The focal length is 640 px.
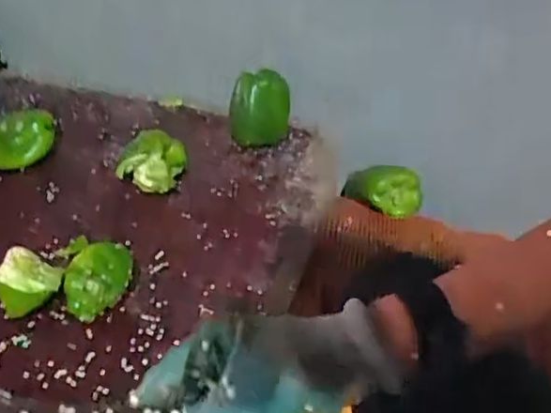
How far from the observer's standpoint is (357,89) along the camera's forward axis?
0.820 meters

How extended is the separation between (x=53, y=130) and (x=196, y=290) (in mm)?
297

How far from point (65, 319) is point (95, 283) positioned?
0.140 ft

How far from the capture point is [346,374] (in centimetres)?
34.6

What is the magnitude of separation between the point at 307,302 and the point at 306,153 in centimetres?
22.8

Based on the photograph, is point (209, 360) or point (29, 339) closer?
point (209, 360)

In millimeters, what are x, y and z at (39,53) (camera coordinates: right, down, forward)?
(-370, -239, 1011)

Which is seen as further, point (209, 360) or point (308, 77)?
point (308, 77)

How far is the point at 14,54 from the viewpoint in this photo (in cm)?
102.6

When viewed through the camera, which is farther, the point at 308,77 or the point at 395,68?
the point at 308,77

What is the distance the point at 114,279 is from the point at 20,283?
8.1 cm

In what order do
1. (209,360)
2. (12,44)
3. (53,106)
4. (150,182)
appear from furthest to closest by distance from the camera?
(12,44) > (53,106) > (150,182) > (209,360)

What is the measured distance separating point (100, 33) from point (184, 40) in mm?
156

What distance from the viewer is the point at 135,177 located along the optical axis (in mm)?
727

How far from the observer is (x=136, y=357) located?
54.7 centimetres

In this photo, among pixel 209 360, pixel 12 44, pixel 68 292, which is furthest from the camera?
pixel 12 44

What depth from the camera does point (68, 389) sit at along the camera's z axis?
52.0 centimetres

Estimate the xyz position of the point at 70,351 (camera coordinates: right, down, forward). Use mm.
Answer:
(-174, 124, 549)

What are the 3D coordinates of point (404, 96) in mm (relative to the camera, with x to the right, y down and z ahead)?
(162, -139, 810)

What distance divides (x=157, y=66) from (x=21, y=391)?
1.736ft

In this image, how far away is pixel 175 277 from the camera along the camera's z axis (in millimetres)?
634

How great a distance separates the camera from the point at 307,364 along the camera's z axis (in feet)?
1.126

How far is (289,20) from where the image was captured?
66.2 centimetres
